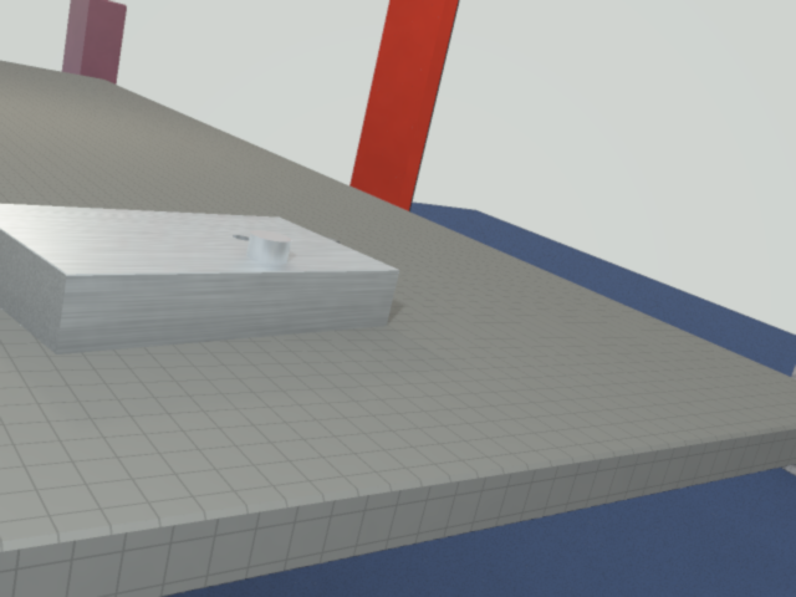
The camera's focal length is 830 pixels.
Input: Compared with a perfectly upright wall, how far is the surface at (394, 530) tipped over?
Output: ~0 degrees
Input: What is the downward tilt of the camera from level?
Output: ~14 degrees
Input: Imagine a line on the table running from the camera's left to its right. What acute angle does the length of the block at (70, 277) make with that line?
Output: ~46 degrees
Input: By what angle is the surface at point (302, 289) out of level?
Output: ~90 degrees
